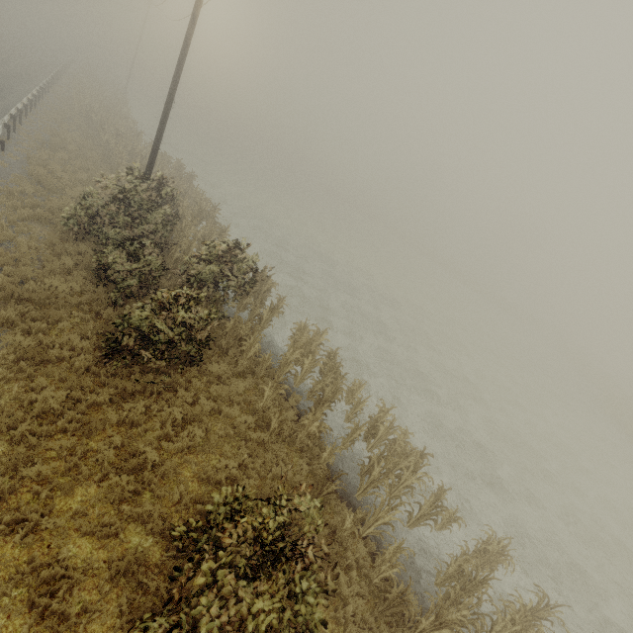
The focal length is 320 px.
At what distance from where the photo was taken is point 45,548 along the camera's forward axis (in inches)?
219

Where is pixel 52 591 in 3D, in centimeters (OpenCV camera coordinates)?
(-429, 448, 515)

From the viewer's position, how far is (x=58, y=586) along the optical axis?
5117 mm

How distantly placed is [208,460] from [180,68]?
45.0 feet

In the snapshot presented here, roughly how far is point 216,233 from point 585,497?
25.1m

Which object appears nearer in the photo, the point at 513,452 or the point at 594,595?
the point at 594,595

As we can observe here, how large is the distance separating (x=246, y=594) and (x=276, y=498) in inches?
52.5

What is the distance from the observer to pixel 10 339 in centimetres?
779

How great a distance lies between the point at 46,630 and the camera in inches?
189

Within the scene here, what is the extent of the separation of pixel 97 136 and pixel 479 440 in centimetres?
3390

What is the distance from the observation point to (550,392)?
29.9 meters

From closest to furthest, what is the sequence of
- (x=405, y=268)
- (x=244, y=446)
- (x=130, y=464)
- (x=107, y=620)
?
1. (x=107, y=620)
2. (x=130, y=464)
3. (x=244, y=446)
4. (x=405, y=268)

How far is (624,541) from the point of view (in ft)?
50.1

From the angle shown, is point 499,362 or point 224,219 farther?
point 499,362

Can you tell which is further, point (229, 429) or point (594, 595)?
point (594, 595)

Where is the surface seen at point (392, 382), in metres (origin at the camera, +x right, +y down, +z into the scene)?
(4.02, 3.49, 16.81)

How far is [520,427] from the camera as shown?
66.0ft

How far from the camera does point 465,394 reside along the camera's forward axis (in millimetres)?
20172

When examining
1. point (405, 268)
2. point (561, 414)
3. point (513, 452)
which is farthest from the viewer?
point (405, 268)
